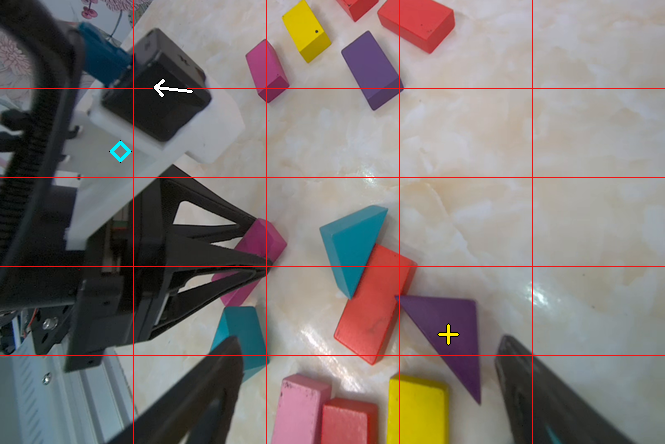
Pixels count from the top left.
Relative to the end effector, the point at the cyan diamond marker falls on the left.
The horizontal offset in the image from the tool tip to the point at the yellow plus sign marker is 3.8cm to the right.
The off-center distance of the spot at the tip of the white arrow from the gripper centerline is 7.6cm to the left.
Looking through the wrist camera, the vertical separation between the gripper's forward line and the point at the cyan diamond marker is 5.2cm up.
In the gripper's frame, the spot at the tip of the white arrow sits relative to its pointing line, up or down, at 7.6cm up.
